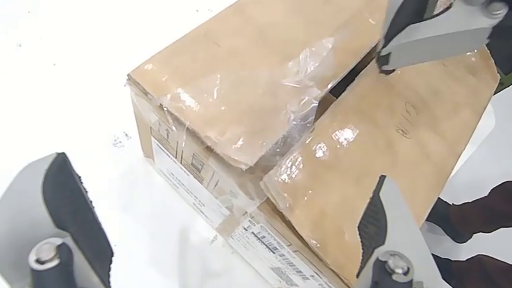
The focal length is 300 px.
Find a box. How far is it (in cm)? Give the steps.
Pixel: (240, 122)
Edges: (218, 13), (425, 212)
Size in pixels = √((425 - 218)² + (212 - 13)²) = 287 px
Actual size ≈ 23.7 cm
Depth = focal length × actual size / size in pixels = 300 × 23.7 / 287 = 24.8 cm
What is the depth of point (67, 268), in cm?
7.5
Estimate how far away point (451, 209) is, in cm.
105.6
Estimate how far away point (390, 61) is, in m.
0.148
